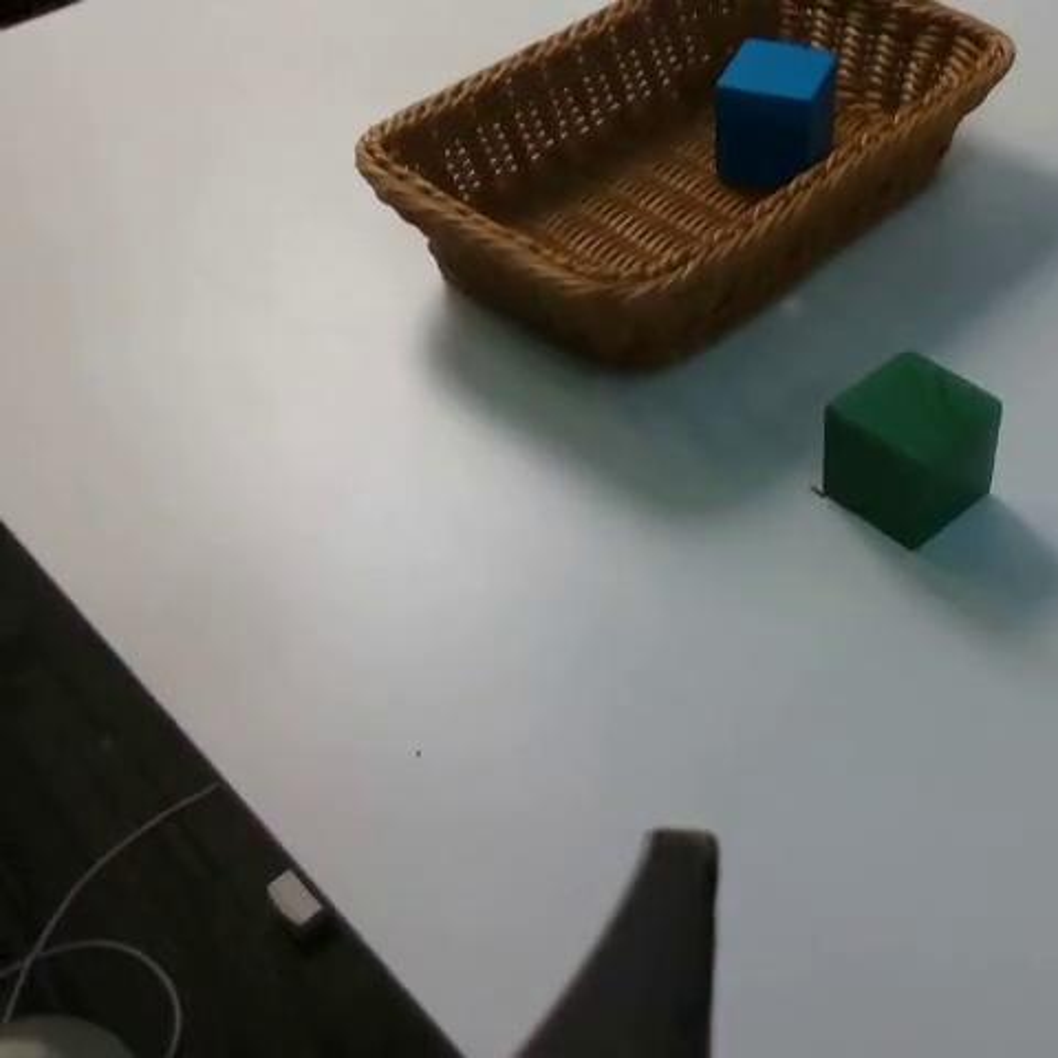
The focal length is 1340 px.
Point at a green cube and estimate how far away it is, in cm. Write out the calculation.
Location: (913, 430)
Edges: (864, 517), (955, 374)
Span in the image = sqrt((955 - 864)^2 + (517 - 374)^2) = 169 px
True span: about 6.6 cm
Depth = focal length * true span / span in the image = 1340 * 6.6 / 169 = 52.3 cm
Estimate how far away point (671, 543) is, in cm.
53.8
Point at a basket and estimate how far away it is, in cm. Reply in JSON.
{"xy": [565, 197], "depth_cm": 69.4}
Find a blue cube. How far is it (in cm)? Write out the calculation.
Location: (776, 93)
Edges: (717, 115), (834, 115)
Span in the image = 834 - 717 = 117 px
True span: about 5.8 cm
Depth = focal length * true span / span in the image = 1340 * 5.8 / 117 = 66.4 cm
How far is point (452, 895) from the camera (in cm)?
43.4
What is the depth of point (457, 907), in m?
0.432
